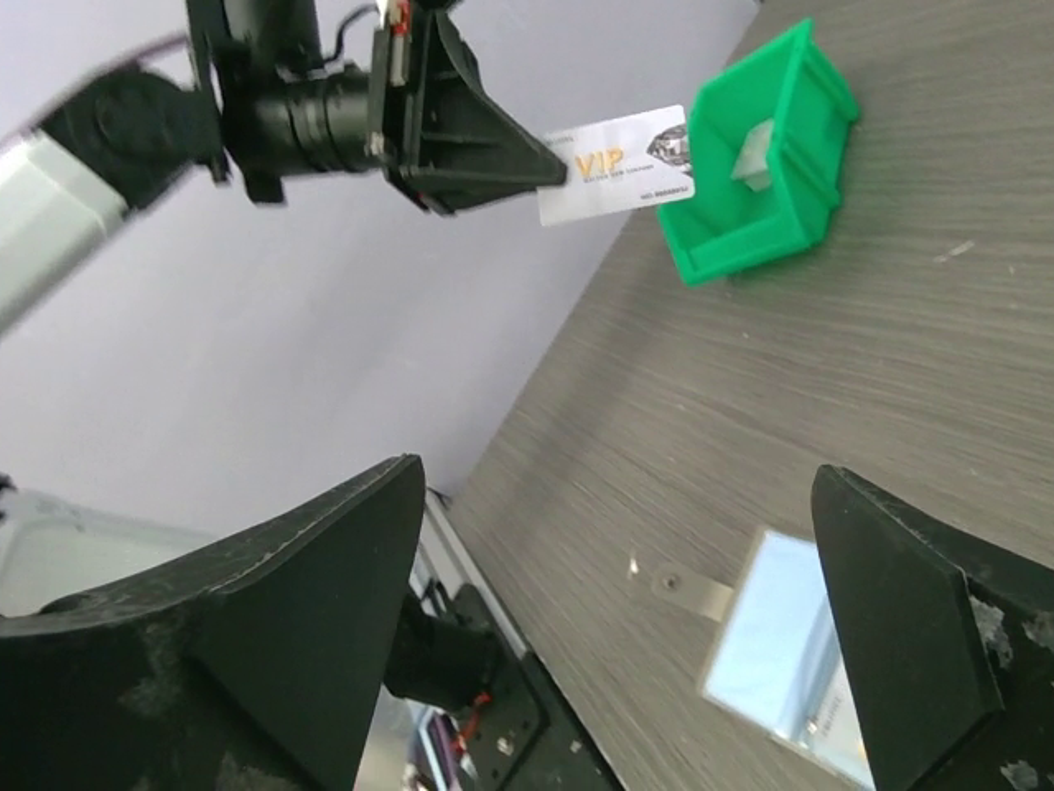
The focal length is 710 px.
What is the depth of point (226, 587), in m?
0.081
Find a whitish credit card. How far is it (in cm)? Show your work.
Pixel: (623, 155)
Edge pixels: (604, 123), (621, 210)
Size in pixels = √((621 - 604)² + (210 - 123)²) = 89 px
Real size ≈ 4.9 cm
Distance = focal length × real size / size in pixels = 710 × 4.9 / 89 = 39.1 cm
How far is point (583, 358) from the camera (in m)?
0.708
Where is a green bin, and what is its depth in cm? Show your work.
Pixel: (753, 234)
Edge pixels: (660, 215), (857, 106)
Size in pixels = √((857 - 660)² + (215 - 106)²) = 225 px
Real size ≈ 17.3 cm
Distance = focal length × real size / size in pixels = 710 × 17.3 / 225 = 54.6 cm
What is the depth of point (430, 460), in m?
0.828
